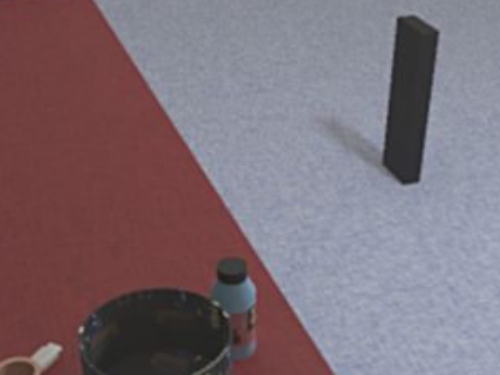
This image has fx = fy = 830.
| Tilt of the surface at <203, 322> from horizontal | 89 degrees |
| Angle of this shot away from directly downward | 60 degrees |
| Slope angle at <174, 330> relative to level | 89 degrees |
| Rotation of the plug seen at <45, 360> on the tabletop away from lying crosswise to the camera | 64 degrees |
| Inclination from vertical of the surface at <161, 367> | 90 degrees |
